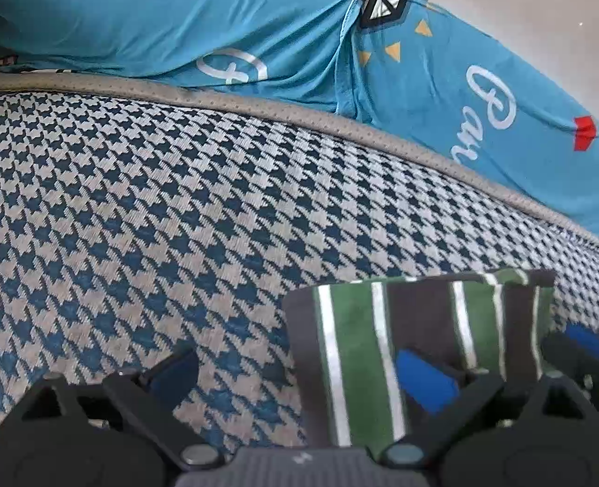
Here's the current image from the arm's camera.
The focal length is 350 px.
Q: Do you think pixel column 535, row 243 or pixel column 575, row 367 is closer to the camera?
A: Pixel column 575, row 367.
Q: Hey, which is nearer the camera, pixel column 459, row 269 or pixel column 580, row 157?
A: Pixel column 459, row 269.
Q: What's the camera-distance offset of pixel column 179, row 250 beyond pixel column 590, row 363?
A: Around 9.9 centimetres.
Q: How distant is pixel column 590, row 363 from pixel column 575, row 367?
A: Around 0.9 centimetres.
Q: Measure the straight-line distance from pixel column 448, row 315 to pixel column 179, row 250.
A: Around 17.1 centimetres.
